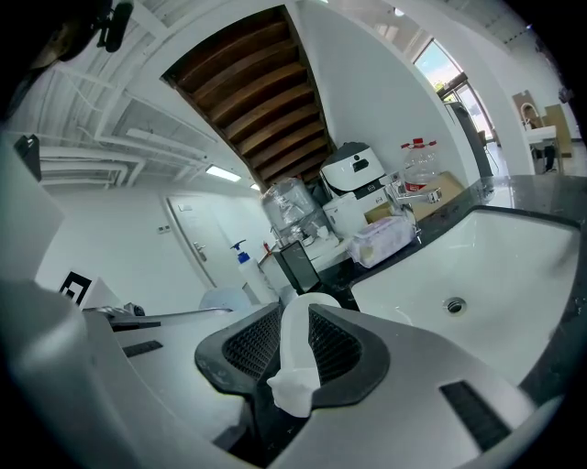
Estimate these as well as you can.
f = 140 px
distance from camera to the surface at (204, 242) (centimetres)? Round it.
202
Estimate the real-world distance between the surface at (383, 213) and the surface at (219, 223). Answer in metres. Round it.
2.75
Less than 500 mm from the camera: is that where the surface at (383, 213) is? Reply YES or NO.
NO
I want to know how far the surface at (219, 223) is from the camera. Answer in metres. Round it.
2.56
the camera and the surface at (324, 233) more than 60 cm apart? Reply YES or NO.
YES
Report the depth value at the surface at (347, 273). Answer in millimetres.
322
